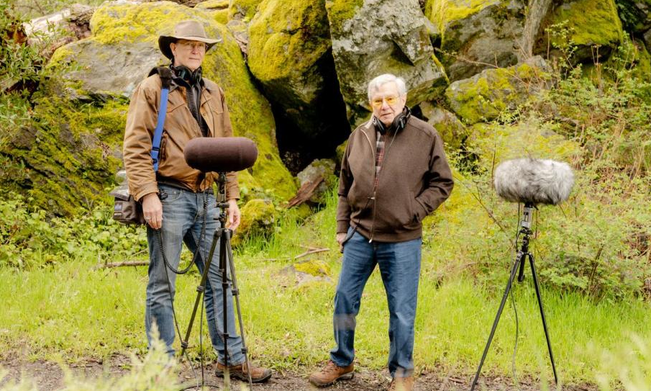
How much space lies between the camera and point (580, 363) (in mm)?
5448

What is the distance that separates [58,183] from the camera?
8.37 metres

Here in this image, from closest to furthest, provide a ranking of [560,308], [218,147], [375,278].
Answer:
[218,147], [560,308], [375,278]

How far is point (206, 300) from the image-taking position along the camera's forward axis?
5053 millimetres

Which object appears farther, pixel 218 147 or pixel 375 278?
pixel 375 278

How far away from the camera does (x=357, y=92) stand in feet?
29.3

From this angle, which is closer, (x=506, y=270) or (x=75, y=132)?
(x=506, y=270)

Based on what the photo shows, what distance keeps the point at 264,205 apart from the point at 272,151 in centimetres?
133

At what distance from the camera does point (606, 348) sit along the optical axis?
5588mm

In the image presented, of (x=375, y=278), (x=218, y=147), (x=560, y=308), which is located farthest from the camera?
(x=375, y=278)

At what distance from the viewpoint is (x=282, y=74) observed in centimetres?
929

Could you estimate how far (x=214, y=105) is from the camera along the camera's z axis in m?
4.97

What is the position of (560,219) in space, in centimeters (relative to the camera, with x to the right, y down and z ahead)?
(224, 23, 677)

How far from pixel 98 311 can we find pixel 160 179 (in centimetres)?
201

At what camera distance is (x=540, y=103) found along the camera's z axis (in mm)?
9308

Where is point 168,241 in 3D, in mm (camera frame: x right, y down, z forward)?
(-1013, 299, 4696)

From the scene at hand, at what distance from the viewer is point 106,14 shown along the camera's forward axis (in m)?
9.15

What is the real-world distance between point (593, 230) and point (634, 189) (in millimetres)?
1466

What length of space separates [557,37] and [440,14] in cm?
190

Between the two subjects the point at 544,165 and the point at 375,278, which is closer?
the point at 544,165

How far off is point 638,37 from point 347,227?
910 centimetres

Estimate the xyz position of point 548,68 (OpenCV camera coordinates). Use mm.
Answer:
(3030, -1730, 9692)

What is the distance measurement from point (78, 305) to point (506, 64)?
21.7 ft
